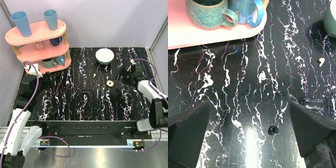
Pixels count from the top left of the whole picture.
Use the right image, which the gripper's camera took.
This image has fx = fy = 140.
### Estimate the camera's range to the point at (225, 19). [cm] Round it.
36cm

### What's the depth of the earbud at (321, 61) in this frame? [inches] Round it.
19in

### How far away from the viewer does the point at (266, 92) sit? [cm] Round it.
40cm

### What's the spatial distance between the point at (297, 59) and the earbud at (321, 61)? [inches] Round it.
4in

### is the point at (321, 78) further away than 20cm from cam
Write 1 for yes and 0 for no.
1

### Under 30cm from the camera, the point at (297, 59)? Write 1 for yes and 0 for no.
0

